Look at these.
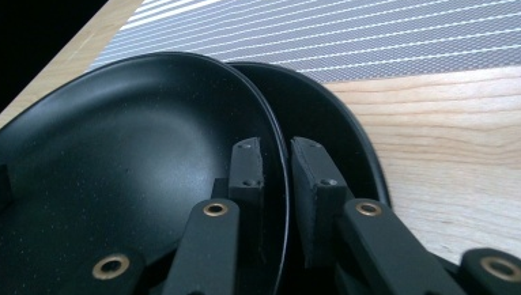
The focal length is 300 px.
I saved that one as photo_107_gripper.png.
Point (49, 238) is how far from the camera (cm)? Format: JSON {"answer_cm": 16.4}
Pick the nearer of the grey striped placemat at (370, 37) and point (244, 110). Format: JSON {"answer": "point (244, 110)"}
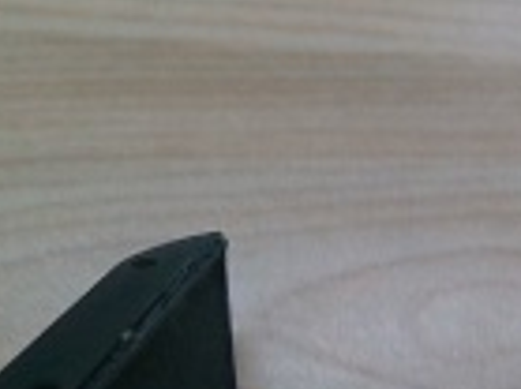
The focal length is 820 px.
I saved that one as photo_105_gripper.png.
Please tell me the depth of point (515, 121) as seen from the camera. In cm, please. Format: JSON {"answer_cm": 12.7}
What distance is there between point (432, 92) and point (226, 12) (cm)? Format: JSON {"answer_cm": 3.6}
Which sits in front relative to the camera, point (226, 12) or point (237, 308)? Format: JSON {"answer": "point (237, 308)"}
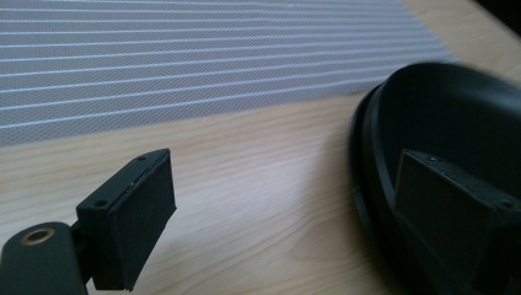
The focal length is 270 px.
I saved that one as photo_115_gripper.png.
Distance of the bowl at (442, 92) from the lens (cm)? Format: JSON {"answer_cm": 20.9}
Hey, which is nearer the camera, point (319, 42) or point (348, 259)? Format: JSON {"answer": "point (348, 259)"}
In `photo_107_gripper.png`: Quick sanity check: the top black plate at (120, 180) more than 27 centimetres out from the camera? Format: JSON {"answer": false}
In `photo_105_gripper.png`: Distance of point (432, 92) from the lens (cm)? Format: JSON {"answer_cm": 13.1}
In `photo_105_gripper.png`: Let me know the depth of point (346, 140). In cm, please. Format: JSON {"answer_cm": 12.7}
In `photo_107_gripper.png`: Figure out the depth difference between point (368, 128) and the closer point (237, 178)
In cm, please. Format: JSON {"answer_cm": 8.0}
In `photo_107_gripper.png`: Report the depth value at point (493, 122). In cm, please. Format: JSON {"answer_cm": 13.2}
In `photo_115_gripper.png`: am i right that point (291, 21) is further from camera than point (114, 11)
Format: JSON {"answer": true}
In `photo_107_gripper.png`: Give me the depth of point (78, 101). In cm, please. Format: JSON {"answer_cm": 19.5}
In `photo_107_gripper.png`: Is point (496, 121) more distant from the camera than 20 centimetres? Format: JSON {"answer": false}
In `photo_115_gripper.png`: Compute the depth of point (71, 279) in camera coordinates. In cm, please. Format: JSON {"answer_cm": 4.8}
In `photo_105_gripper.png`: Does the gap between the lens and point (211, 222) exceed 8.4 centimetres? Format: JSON {"answer": true}
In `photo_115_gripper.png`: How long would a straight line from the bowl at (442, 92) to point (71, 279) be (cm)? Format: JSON {"answer_cm": 24.9}
